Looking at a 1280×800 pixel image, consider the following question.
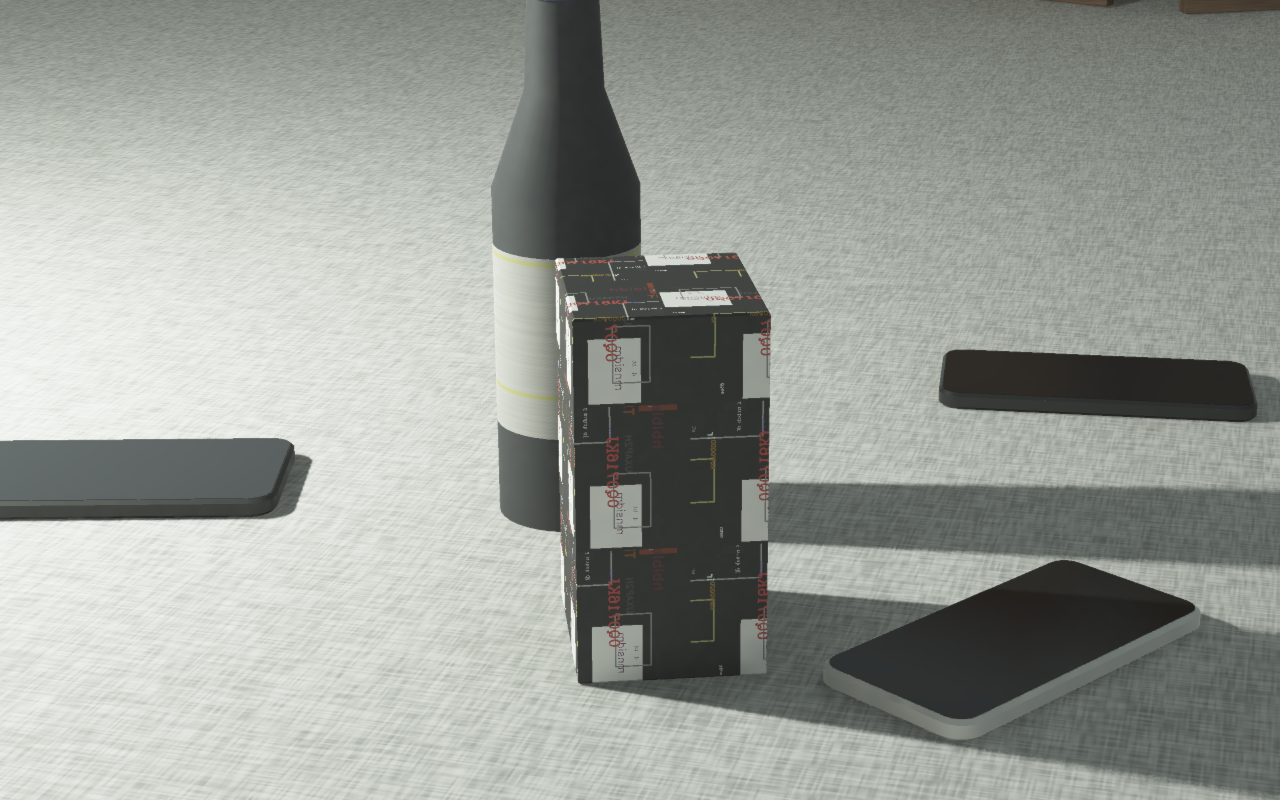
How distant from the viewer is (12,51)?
198.2 cm

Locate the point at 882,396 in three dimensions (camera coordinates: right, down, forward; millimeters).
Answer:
(116, -2, 1097)

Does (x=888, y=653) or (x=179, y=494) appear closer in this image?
(x=888, y=653)

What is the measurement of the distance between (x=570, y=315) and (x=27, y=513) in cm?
30.5

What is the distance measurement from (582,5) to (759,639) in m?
0.258

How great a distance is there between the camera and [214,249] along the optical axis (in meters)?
1.359

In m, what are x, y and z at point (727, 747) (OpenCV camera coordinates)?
(0.029, 0.115, 0.759)

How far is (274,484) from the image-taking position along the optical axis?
0.969 m

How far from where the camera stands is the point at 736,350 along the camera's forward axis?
2.528 feet

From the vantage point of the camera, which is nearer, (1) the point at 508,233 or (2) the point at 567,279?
(2) the point at 567,279

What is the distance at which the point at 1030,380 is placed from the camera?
43.03 inches

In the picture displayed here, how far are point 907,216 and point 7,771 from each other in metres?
0.807

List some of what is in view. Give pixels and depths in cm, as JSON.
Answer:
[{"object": "box", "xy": [663, 465], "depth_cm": 78.1}]

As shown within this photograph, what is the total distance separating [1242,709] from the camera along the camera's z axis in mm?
783

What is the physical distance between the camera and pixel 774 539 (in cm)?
92.9

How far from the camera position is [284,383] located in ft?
3.680

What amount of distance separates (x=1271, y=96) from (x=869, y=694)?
3.657 feet

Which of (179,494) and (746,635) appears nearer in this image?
(746,635)
